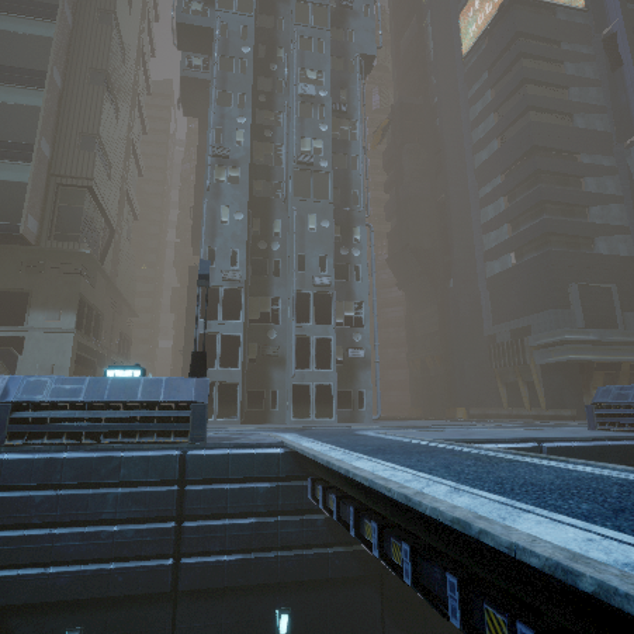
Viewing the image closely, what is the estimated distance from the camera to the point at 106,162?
1497 inches

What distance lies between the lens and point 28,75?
30975 mm

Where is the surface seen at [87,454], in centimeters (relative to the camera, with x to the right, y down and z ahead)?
(-643, 382, 1277)

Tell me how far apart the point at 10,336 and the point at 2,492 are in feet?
72.9

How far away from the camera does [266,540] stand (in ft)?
44.1

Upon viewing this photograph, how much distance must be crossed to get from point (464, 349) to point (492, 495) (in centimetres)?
3943

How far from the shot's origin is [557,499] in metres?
5.51

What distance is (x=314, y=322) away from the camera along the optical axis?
29.8 metres

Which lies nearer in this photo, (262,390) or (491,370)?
(262,390)

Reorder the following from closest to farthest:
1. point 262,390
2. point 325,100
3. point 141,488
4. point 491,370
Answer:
point 141,488 → point 262,390 → point 325,100 → point 491,370

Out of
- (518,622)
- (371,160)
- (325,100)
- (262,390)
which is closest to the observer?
(518,622)

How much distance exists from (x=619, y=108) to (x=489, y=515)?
4903 cm

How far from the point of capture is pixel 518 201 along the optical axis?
4021cm

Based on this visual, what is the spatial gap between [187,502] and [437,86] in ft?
167

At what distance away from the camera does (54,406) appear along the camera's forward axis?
43.5 feet

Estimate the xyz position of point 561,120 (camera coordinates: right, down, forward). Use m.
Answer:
(22.40, -18.13, 40.50)

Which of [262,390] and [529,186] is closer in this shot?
[262,390]

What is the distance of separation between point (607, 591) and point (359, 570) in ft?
40.8

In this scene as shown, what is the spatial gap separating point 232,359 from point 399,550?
21.8 meters

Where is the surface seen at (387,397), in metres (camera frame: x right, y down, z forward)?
(9.89, 11.10, 64.64)

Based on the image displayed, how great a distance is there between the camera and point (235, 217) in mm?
29755

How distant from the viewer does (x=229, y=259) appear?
2920 centimetres

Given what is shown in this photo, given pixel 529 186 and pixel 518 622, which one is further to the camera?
pixel 529 186
